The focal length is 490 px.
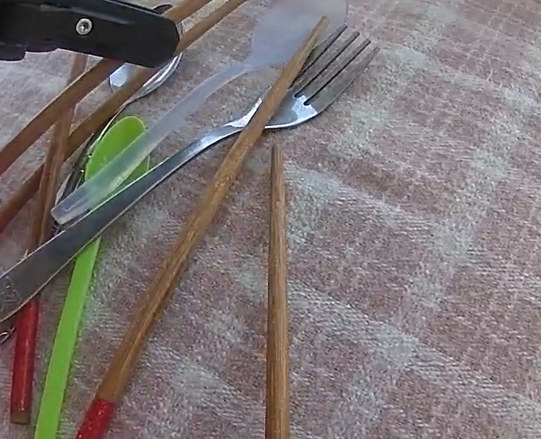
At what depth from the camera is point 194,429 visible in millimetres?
138

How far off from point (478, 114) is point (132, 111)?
142mm

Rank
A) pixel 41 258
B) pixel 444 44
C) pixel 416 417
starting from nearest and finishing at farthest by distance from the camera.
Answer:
1. pixel 416 417
2. pixel 41 258
3. pixel 444 44

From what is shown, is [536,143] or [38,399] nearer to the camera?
[38,399]

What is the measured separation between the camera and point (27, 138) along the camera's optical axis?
152 mm

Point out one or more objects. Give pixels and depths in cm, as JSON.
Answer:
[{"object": "loose chopstick", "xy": [177, 258], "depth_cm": 16.0}, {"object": "green plastic spoon", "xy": [73, 315], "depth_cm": 15.6}]

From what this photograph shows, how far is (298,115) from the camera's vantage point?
189 millimetres

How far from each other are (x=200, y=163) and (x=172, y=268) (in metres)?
0.046

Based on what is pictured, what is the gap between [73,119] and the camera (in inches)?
7.77

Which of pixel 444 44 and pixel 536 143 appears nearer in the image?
pixel 536 143

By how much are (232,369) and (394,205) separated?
0.077m

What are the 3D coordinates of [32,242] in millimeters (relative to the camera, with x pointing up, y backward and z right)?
(-6, -177, -93)

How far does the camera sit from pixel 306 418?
135 millimetres

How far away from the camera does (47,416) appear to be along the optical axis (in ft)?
0.459

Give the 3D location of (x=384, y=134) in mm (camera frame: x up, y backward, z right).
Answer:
(33, -181, 42)

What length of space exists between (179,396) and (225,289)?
3.7 cm

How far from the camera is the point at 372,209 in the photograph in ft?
0.542

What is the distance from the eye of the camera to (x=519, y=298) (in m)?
0.144
